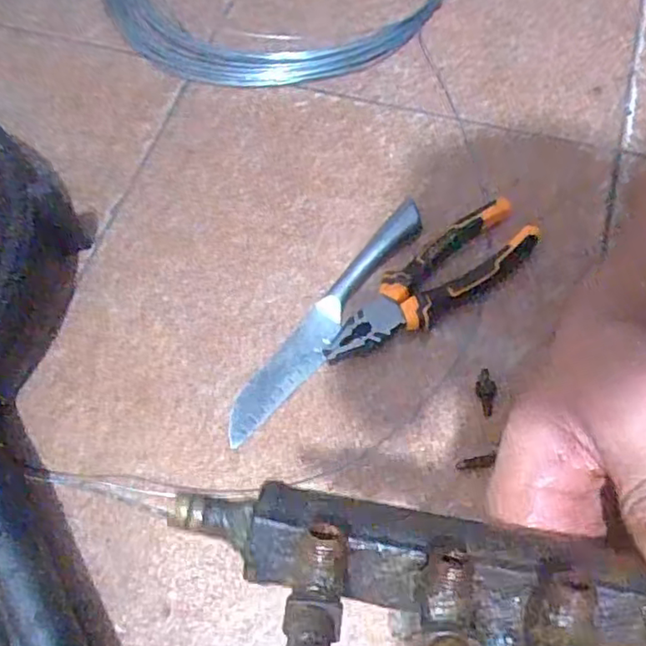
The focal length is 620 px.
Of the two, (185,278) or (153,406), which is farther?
(185,278)

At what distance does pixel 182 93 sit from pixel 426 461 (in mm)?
409

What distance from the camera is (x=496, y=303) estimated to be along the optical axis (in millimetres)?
470

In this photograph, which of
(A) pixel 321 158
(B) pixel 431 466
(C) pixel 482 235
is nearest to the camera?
(B) pixel 431 466

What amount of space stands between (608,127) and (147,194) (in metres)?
0.415

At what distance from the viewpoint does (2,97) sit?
1.911 feet

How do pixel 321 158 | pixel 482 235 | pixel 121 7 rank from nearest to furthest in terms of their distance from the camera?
pixel 482 235 → pixel 321 158 → pixel 121 7

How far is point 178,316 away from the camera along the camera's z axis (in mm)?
486

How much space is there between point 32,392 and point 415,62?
44.6cm

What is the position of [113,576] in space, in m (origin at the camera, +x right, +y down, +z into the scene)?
(-0.137, 0.166, 0.402)

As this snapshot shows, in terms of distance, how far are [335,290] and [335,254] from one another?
4.2 cm

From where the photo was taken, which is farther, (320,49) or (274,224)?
(320,49)

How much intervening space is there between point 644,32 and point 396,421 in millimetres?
460

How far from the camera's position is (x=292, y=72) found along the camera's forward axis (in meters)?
0.578

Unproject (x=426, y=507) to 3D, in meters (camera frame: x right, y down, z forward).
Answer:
(0.069, 0.125, 0.415)

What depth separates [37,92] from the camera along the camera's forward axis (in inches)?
23.39

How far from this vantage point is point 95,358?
1.559 feet

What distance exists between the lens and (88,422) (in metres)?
0.450

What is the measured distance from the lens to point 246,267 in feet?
1.650

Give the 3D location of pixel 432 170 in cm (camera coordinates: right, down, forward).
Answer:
(9.5, -13.1, 53.0)

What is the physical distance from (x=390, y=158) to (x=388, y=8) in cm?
20.8

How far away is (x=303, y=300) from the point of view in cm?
48.6

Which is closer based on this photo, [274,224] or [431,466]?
[431,466]
